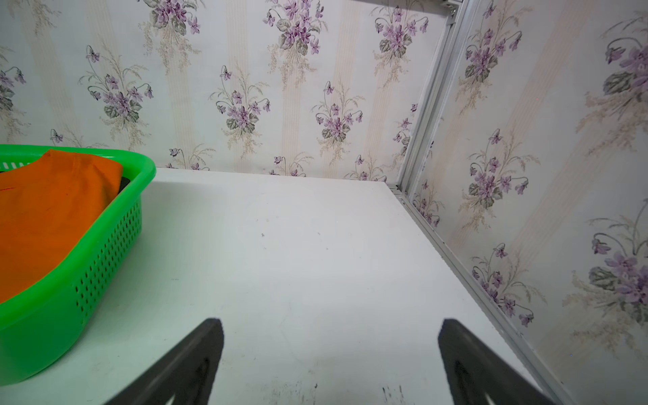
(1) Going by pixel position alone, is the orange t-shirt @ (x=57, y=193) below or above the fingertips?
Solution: Above
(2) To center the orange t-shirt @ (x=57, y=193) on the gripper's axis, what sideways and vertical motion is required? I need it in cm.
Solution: Left 31.7 centimetres and down 2.3 centimetres
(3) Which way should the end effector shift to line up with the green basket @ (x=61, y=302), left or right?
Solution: Left
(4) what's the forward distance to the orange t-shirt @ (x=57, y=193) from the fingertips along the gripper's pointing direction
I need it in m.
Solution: About 0.176 metres
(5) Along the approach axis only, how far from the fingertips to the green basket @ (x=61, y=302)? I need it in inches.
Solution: About 2.5 inches
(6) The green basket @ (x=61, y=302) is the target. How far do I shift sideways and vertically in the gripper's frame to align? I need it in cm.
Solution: Left 21.2 centimetres and down 6.0 centimetres
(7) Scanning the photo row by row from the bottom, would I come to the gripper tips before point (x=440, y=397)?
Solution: No
